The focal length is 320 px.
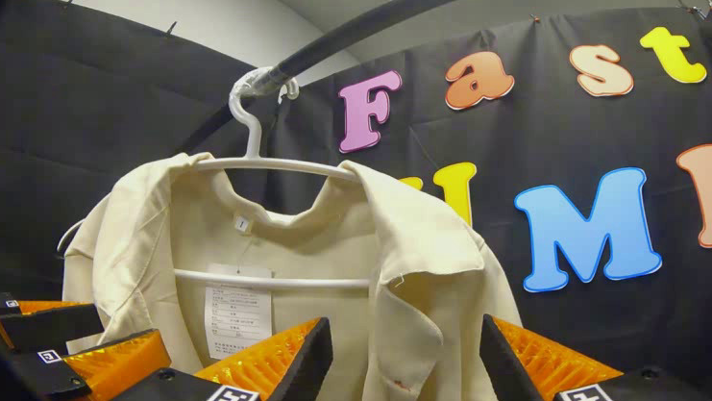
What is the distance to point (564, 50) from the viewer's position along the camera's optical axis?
26.91 inches

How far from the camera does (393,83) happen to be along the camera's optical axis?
106.4 cm

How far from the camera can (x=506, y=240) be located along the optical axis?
680mm

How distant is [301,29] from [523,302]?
2951 millimetres

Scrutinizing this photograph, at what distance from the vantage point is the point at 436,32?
7.926ft

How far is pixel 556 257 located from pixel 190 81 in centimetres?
139.6

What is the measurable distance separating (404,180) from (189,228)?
769mm

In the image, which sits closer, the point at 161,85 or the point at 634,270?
the point at 634,270

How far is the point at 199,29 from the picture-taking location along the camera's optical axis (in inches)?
65.70

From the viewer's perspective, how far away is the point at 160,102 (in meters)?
0.899

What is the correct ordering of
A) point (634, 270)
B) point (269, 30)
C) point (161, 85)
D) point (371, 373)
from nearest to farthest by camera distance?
point (371, 373) < point (634, 270) < point (161, 85) < point (269, 30)

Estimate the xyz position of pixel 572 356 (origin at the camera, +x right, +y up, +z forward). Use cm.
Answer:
(7.9, -7.0, 8.2)

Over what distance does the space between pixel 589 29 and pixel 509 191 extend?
0.713 m

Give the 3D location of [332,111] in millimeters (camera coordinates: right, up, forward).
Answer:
(-103, 411, 1211)

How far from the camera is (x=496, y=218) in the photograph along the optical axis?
0.715 metres

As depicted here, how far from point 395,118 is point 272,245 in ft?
2.912

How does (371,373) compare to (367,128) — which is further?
(367,128)

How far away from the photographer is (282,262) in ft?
0.735

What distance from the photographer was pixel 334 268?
0.711ft

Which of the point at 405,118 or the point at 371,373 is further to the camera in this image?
the point at 405,118

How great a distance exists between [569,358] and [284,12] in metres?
3.099

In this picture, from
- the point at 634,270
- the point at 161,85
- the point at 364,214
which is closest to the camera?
the point at 364,214

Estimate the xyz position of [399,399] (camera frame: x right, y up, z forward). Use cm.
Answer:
(2.0, -13.7, 14.9)
